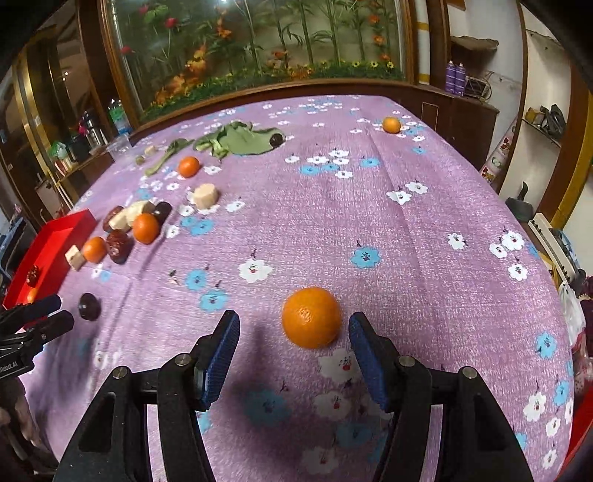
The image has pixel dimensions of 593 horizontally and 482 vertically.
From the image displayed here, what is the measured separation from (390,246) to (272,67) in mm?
1346

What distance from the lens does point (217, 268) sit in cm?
18.4

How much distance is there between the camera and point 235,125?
40.7cm

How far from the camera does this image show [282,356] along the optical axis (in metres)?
0.130

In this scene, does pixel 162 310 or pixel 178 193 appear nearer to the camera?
pixel 162 310

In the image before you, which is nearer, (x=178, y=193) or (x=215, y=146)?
(x=178, y=193)

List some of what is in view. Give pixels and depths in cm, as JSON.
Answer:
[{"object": "lone orange", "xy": [311, 317], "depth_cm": 11.3}]

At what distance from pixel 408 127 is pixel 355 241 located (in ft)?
1.025

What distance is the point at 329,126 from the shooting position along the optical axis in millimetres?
367

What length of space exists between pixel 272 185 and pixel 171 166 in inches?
9.50

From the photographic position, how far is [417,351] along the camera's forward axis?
0.117m

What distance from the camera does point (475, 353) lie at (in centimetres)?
10.3

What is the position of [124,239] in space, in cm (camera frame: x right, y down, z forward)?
(-19.2, -1.9, 20.9)

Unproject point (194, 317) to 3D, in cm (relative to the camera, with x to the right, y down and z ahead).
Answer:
(-7.3, 4.6, 15.5)

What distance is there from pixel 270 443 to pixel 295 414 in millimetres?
24

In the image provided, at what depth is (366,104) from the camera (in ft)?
1.502

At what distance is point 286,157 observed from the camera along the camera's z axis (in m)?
0.297

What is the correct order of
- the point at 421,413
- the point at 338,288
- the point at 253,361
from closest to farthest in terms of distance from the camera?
the point at 421,413, the point at 253,361, the point at 338,288
